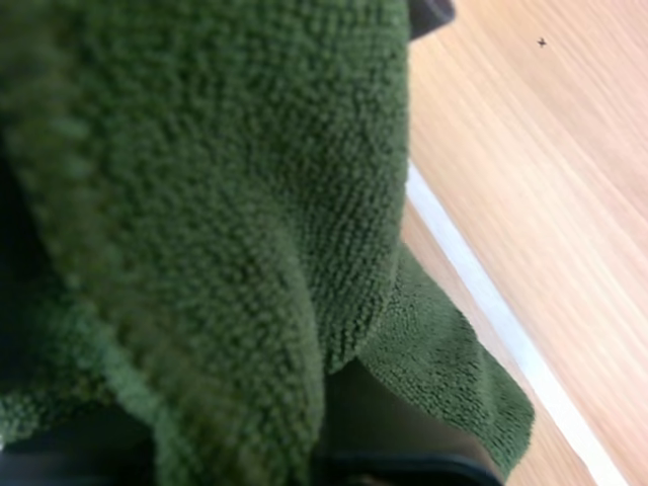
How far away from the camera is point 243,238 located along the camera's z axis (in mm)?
61

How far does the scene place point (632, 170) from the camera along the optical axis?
0.653 ft

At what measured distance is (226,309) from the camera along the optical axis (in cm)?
6.0

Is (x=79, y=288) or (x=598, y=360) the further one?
(x=598, y=360)

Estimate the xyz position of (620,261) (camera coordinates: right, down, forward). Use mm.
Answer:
(142, 11, 192)

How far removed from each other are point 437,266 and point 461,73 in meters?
0.10

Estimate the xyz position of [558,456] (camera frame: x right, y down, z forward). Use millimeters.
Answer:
(104, 98, 177)

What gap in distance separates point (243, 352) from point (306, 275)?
0.02 m

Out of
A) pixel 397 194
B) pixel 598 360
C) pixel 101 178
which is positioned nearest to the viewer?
pixel 101 178

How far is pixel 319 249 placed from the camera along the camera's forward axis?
7.3 centimetres

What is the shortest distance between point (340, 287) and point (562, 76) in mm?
200

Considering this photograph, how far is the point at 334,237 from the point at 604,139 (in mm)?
197

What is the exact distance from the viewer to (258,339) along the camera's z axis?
2.40 inches

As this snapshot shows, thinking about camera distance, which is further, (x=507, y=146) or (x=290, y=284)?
(x=507, y=146)

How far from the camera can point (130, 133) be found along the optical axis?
51 millimetres

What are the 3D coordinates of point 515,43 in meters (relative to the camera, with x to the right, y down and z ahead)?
(0.098, -0.105, 0.207)

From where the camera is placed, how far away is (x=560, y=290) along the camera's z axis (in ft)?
0.62

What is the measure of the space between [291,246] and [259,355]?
1.9cm

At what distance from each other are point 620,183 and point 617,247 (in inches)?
1.30

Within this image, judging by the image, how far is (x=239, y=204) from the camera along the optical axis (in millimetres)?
61

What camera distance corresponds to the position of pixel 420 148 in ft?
0.65

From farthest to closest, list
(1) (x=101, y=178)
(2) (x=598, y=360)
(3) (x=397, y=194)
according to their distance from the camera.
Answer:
(2) (x=598, y=360) > (3) (x=397, y=194) > (1) (x=101, y=178)

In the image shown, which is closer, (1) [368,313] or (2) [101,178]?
(2) [101,178]
